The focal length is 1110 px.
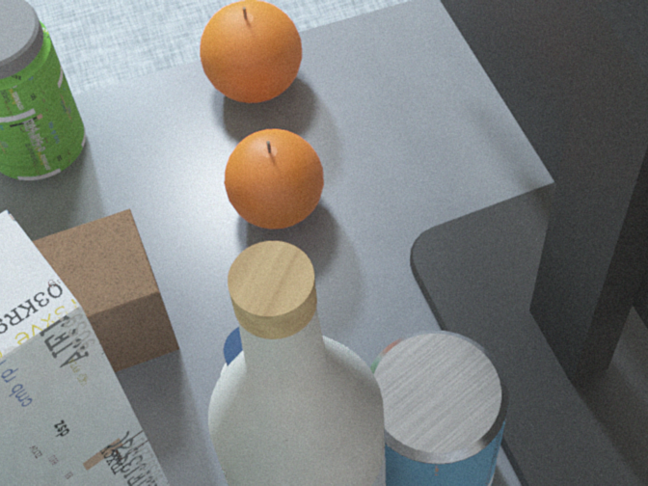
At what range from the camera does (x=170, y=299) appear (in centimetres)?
72.6

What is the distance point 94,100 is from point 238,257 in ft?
1.538

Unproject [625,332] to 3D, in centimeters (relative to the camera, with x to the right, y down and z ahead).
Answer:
(18.7, 5.5, 68.5)

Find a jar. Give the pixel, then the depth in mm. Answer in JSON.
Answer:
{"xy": [12, 87], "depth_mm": 697}

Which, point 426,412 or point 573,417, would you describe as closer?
point 426,412

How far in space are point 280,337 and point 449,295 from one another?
0.332m

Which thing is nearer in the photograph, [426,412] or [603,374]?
[426,412]

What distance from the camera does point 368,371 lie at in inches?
18.92

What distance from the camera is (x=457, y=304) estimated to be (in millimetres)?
702

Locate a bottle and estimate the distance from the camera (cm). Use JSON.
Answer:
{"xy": [292, 386], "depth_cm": 42.0}

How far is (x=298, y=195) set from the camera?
71.0cm

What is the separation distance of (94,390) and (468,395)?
0.641 feet

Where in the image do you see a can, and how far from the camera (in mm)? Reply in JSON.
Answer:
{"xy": [441, 410], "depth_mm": 557}

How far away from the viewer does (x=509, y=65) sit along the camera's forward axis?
657mm

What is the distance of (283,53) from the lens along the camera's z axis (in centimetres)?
76.5

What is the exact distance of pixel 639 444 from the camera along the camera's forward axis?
25.43 inches

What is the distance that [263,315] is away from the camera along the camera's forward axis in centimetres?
37.3

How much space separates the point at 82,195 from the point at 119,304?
159 mm

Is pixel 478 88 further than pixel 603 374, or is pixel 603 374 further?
pixel 478 88

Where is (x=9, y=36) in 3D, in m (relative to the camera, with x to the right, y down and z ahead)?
(-0.196, -0.129, 0.693)
